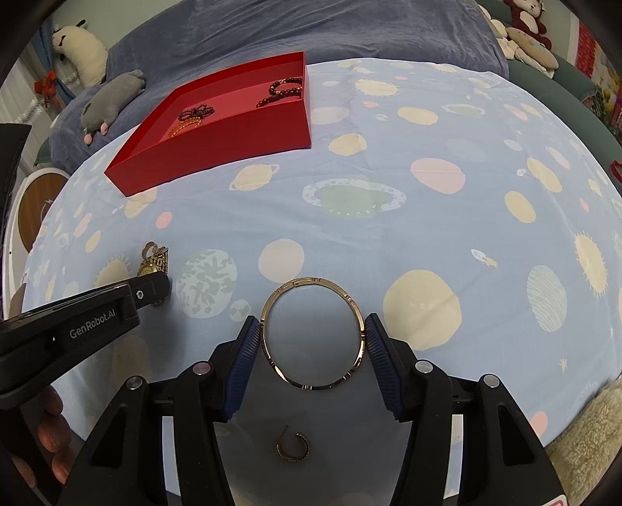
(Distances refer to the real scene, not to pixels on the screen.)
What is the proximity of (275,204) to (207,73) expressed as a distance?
91.0cm

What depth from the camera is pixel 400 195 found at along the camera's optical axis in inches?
6.34

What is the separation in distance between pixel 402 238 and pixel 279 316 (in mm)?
89

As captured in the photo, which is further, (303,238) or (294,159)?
(294,159)

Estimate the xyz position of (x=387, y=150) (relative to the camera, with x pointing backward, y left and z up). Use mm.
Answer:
(-188, -66, 98)

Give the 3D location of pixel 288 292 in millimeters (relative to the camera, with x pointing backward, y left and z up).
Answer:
(-139, 14, -17)

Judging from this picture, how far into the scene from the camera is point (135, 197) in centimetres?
22.3

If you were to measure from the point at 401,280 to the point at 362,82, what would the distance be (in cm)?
30.9

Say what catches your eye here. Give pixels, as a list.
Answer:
- thin gold bangle [313, 280]

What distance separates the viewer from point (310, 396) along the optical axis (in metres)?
0.110

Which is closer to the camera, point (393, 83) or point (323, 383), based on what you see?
point (323, 383)

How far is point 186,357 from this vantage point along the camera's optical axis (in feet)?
0.418

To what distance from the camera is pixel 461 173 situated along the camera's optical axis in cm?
16.5

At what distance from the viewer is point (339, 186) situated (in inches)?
6.81

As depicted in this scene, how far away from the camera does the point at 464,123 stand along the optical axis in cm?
20.2

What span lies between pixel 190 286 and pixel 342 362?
0.112 meters

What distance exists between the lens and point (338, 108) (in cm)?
23.8

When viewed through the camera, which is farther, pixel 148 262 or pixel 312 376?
pixel 148 262
